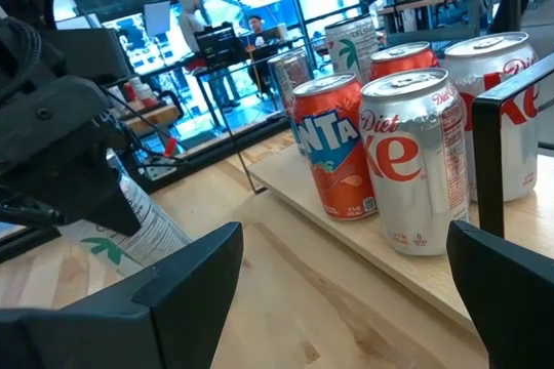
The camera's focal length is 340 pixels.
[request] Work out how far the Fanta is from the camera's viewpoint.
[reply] I'd say 27.4 cm.
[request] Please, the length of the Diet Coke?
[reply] around 13.2 cm
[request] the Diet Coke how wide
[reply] My estimate is 6.3 cm.
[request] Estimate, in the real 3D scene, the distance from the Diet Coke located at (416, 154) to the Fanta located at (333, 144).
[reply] That's roughly 8.5 cm.
